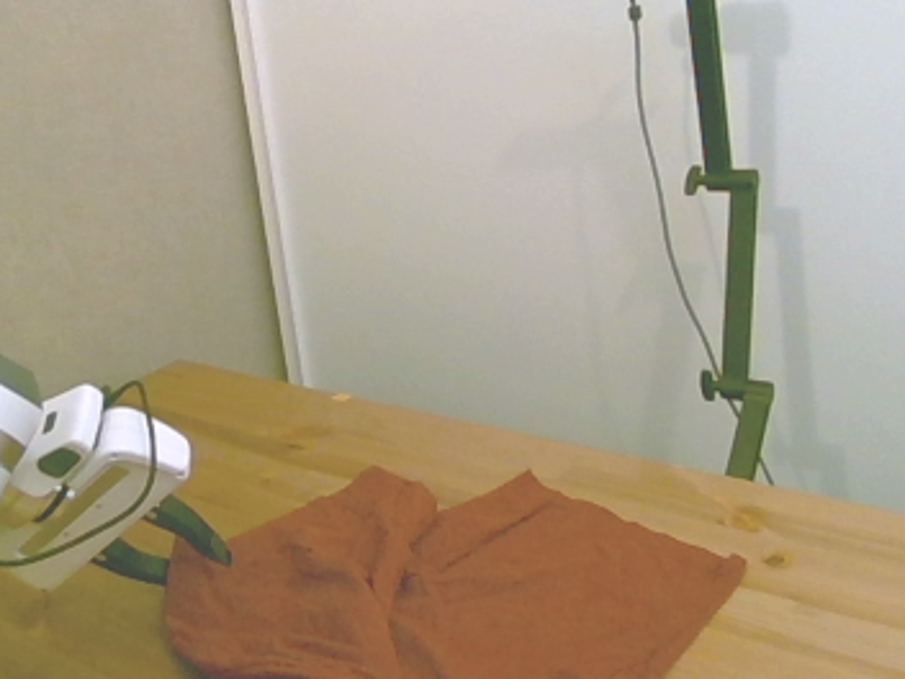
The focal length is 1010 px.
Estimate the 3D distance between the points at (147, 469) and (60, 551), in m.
0.124
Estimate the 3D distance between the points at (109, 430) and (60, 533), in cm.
11.7
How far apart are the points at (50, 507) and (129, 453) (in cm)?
8.5
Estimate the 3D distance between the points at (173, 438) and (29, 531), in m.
0.146
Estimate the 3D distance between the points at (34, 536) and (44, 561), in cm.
3.0
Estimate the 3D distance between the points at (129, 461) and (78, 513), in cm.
7.5
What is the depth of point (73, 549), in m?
0.832
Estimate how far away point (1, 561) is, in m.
0.837
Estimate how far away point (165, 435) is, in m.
0.793
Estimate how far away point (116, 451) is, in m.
0.761
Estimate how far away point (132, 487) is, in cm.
79.4
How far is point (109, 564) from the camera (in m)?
0.855
